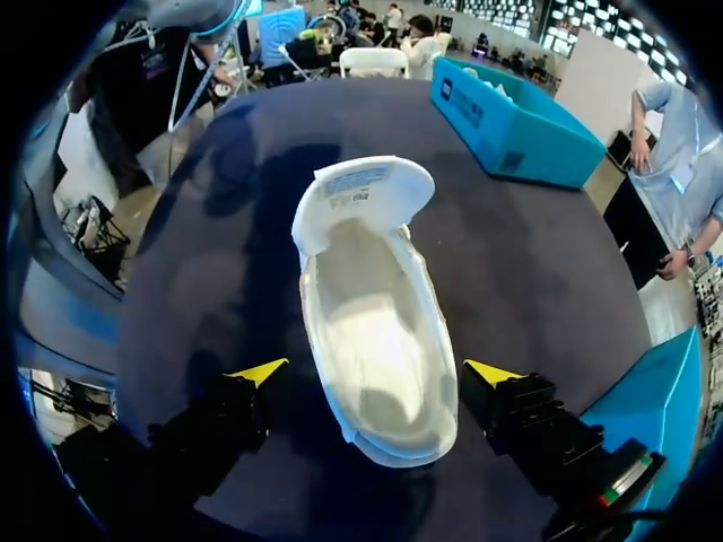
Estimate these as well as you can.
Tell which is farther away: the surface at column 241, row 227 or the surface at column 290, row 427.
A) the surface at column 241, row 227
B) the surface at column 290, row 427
A
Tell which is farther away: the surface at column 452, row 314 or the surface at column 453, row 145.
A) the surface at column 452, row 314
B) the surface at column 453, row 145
B
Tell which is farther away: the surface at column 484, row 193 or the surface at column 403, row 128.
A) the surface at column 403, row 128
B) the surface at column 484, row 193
A
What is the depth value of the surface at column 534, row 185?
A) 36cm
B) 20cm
A
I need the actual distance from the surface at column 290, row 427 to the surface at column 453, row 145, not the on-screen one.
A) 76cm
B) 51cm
B
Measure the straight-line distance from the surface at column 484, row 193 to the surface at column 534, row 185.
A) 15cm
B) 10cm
A
